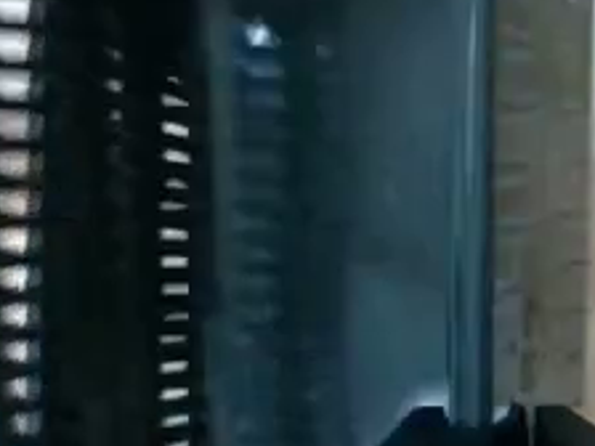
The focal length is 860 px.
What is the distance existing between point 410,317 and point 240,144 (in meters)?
0.064

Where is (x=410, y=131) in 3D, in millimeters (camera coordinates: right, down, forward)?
(28, -22, 210)

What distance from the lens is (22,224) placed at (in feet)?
0.678

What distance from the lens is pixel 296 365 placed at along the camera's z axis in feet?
0.733

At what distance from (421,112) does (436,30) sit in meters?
0.019

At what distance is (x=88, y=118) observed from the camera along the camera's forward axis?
219 mm

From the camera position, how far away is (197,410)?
0.751ft

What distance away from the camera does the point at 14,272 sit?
20.4 centimetres

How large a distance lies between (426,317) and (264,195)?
0.054 metres

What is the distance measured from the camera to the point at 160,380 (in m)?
0.224

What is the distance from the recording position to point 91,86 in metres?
0.220

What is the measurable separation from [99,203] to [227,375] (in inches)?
2.15

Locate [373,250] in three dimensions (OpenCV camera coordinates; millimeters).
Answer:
(19, 7, 215)

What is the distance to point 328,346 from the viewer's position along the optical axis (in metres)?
0.221

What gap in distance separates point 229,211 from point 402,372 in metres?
0.063

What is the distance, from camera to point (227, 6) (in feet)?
0.754

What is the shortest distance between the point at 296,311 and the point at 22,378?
0.067 meters

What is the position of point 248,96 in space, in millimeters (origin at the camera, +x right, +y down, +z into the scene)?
(-12, -32, 230)
